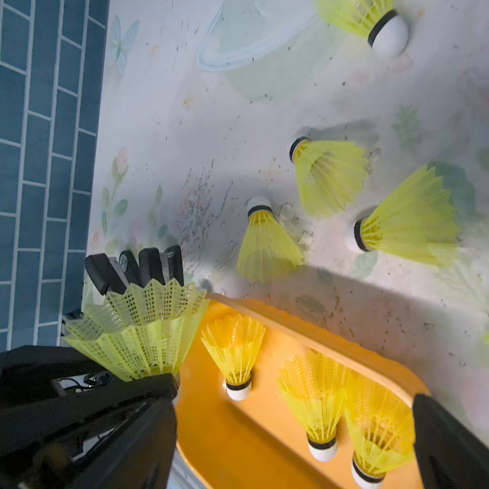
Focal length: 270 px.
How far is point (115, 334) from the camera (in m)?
0.141
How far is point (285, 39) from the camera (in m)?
0.296
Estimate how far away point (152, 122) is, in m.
0.437
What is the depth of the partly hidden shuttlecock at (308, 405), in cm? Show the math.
Actual span ≈ 4.3 cm
Edge pixels: (288, 404), (342, 408)
Span in the image = √((342 − 288)² + (408 − 404)²) = 54 px
Distance from the camera = focal length × actual span ÷ span in the image = 270 × 4.3 ÷ 54 = 21.5 cm
